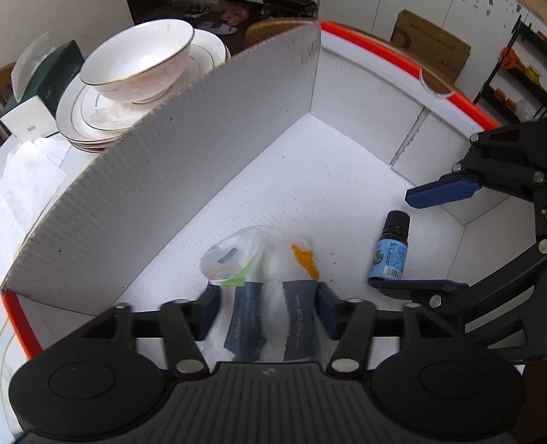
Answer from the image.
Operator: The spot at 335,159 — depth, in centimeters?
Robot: 23.7 centimeters
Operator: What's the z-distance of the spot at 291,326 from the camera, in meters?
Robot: 0.112 meters
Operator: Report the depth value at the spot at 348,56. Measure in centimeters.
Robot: 17.4 centimeters
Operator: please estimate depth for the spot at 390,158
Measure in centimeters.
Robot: 22.7 centimeters
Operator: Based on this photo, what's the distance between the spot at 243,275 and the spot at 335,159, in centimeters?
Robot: 15.7 centimeters
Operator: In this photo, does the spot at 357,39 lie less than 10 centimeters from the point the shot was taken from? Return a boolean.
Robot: False
